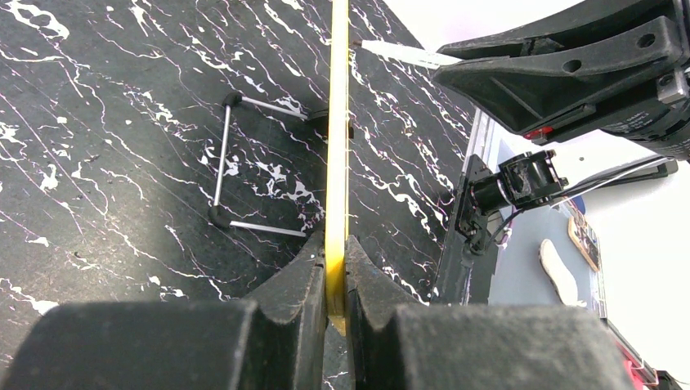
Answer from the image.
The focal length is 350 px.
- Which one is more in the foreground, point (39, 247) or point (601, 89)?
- Point (601, 89), it seems.
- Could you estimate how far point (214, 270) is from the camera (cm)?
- Close to 32.1 centimeters.
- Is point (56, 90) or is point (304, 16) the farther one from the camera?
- Point (304, 16) lies farther out.
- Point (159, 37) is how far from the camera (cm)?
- Close to 36.3 centimeters.
